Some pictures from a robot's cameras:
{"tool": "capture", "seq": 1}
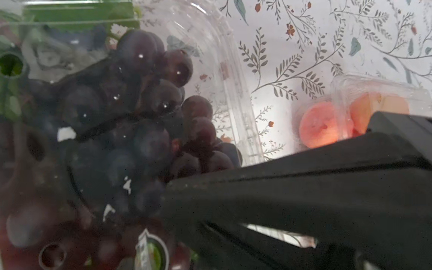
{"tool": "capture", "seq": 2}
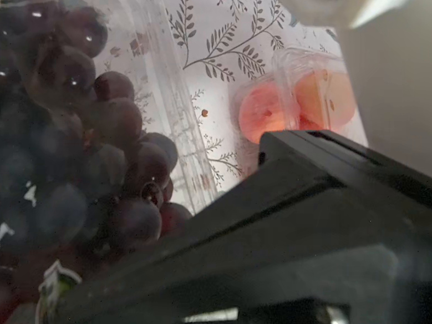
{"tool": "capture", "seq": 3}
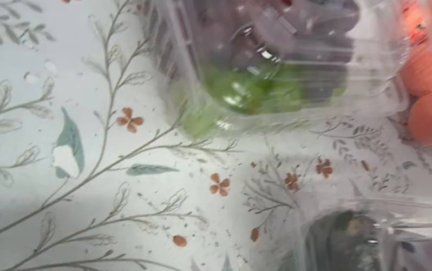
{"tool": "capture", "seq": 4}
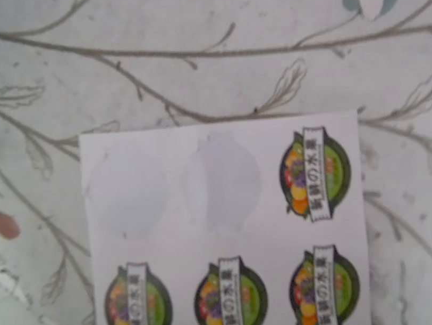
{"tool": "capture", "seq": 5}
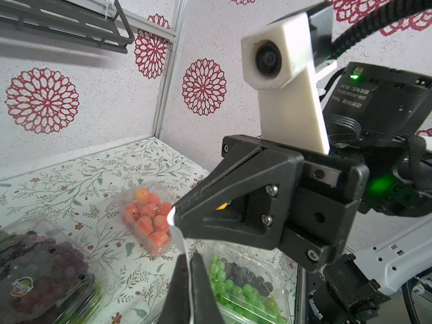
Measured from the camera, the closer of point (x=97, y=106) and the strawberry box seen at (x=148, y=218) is the strawberry box seen at (x=148, y=218).
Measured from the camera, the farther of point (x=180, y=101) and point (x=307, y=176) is point (x=180, y=101).
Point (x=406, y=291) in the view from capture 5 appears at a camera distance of 13in.
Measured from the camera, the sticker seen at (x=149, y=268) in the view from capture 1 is 3in away.
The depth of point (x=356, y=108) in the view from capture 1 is 10in.
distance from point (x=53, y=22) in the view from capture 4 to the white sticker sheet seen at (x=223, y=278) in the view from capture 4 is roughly 3in
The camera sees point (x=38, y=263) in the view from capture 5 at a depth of 9in.
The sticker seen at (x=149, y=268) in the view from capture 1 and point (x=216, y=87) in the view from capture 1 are 6in apart.
